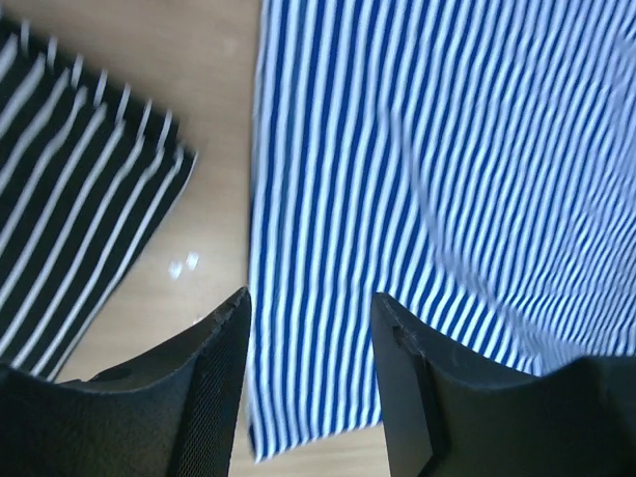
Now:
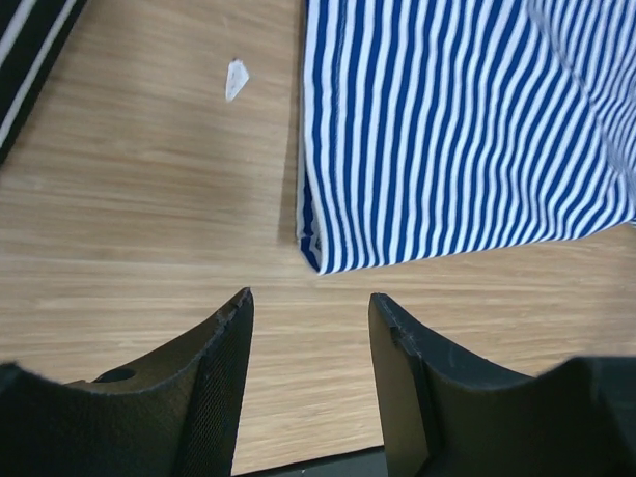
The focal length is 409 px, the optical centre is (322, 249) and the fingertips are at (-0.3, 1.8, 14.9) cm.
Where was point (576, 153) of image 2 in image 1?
[482, 331]
